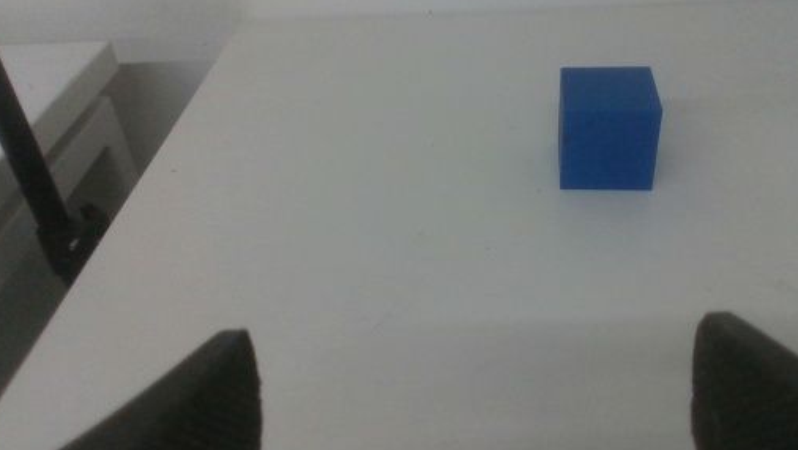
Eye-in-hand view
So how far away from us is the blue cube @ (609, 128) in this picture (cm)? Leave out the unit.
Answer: 35.6
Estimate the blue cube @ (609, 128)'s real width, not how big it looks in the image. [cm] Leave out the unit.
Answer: 4.9
